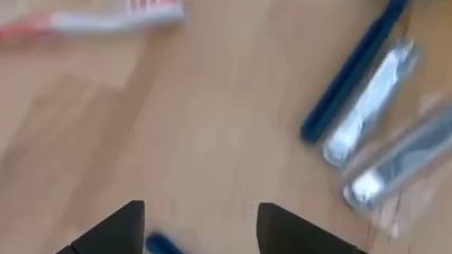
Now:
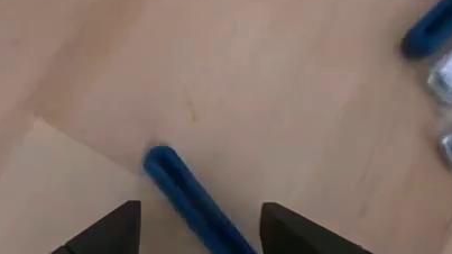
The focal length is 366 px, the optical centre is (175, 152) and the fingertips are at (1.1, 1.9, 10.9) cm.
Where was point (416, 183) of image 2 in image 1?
[333, 225]
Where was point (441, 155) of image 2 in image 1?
[345, 203]
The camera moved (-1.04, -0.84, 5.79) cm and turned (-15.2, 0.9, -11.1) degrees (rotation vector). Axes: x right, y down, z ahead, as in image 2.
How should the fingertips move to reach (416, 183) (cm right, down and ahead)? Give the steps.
Same point in image 1: (333, 225)
Lens distortion: small
Corrected for the turn = (333, 225) rotated by (15.2, -0.9, 11.1) degrees = (315, 155)
Disparity in x = 315 - 416 = -101 px
Pixels from centre = 315 - 175 = 140 px
Depth = (focal length * move right - pixels from centre * move ahead) / disparity = (366 * (-1.04) - 140 * 5.79) / (-101) = (-380.64 - 810.6) / (-101) = -1191.24 / (-101) = 11.8 cm
Right of the camera = (x - centre x) * depth / focal length = (416 - 175) * 11.8 / 366 = 7.8 cm
Down from the camera = (y - centre y) * depth / focal length = (183 - 152) * 11.8 / 366 = 1.0 cm
Offset = (right, down, depth) - fingertips = (7.8, 1.0, 11.8) - (1.1, 1.9, 10.9) = (6.7, -0.9, 0.9) cm
Would closing now pinch that exact spot? no
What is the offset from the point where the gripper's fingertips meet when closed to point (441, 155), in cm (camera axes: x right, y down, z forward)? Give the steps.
Same point in image 1: (345, 203)
Lens distortion: small
Corrected for the turn = (345, 203) rotated by (15.2, -0.9, 11.1) degrees = (333, 137)
Disparity in x = 333 - 441 = -108 px
Pixels from centre = 333 - 175 = 158 px
Depth = (focal length * move right - pixels from centre * move ahead) / disparity = (366 * (-1.04) - 158 * 5.79) / (-108) = (-380.64 - 914.82) / (-108) = -1295.46 / (-108) = 12.0 cm
Right of the camera: about 8.9 cm
Down from the camera: about 0.1 cm
Offset = (right, down, depth) - fingertips = (8.9, 0.1, 12.0) - (1.1, 1.9, 10.9) = (7.8, -1.8, 1.1) cm
Would closing now pinch that exact spot? no
